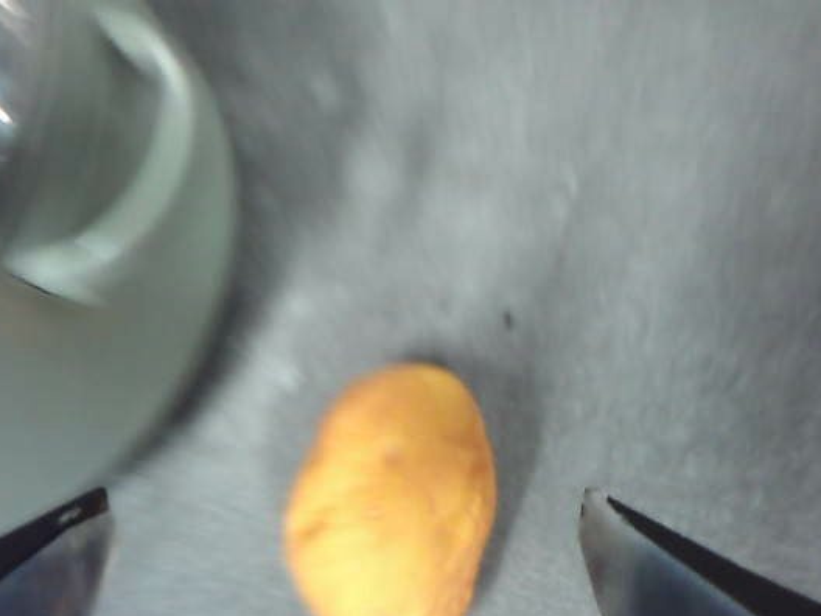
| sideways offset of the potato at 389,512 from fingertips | 1.2cm to the right. |
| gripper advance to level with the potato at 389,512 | 5.4cm. |
